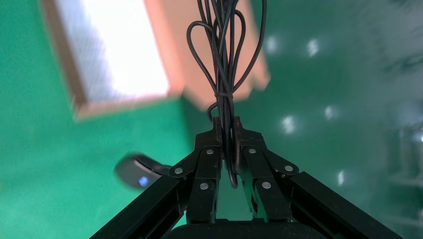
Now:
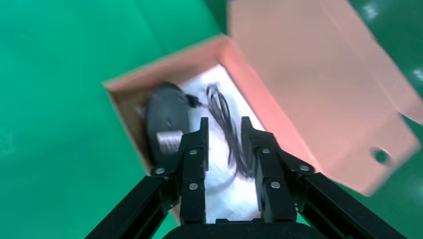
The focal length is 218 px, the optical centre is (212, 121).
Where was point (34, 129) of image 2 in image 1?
out of view
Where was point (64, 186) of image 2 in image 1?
out of view
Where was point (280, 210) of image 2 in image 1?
on the gripper
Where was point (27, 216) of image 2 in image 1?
out of view
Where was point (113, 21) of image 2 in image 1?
out of view
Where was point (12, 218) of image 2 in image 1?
out of view
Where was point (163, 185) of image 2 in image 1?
on the gripper
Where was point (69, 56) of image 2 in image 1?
out of view
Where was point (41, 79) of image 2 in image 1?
out of view
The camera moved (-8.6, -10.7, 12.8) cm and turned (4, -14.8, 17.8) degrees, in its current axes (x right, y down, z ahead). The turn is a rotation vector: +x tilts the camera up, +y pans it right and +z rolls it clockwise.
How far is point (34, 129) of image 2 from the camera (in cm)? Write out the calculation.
Same point in image 1: out of view, so can't triangulate
Depth ≈ 26.5 cm
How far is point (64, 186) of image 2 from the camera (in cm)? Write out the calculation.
Same point in image 1: out of view, so can't triangulate
Depth ≈ 25.5 cm
